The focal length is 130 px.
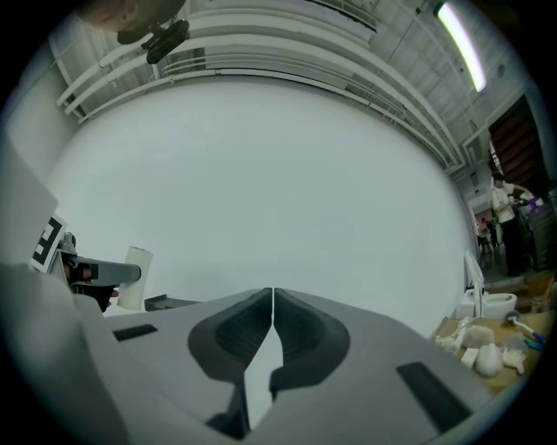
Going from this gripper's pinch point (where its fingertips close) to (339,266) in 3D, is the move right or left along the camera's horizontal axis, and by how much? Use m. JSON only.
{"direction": "right", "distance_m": 0.198}

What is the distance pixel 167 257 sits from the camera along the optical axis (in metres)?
0.286

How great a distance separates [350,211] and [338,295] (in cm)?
29.4

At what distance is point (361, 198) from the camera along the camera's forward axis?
49.1 cm

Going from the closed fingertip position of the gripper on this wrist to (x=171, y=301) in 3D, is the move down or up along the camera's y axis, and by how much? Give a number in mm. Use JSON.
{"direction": "down", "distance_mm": 140}

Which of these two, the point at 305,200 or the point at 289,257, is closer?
the point at 289,257

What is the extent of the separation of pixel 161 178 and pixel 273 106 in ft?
2.272

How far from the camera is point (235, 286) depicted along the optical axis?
11.90 inches

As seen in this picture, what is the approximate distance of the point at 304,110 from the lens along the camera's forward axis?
65.7 cm

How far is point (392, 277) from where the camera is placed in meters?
0.402

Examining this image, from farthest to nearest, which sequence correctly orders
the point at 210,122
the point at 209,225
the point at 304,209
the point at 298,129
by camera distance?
the point at 298,129 > the point at 210,122 > the point at 304,209 > the point at 209,225

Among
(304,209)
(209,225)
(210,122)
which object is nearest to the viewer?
(209,225)

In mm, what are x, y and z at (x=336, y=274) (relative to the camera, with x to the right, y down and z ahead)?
(176, 158, 365)

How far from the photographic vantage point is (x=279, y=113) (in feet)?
1.953

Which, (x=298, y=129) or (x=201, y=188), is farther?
(x=298, y=129)

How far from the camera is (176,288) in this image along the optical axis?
26.7 cm

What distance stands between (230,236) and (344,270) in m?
0.356

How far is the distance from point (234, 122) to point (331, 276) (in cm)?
74.0

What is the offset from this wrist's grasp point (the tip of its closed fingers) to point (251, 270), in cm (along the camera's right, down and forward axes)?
(-6.3, 7.2, 21.7)

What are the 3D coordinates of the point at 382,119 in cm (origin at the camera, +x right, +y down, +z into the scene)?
(117.7, -116.2, 101.9)

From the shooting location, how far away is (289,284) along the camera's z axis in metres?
0.330

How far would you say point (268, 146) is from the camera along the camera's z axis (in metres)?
0.484

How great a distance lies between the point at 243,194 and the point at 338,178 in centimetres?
38.5

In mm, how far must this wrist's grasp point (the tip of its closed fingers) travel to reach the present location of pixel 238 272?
242

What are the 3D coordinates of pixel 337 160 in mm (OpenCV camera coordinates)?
(270, -283, 540)

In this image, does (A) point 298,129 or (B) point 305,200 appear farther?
(A) point 298,129

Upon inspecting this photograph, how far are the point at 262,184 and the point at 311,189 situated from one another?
170 millimetres
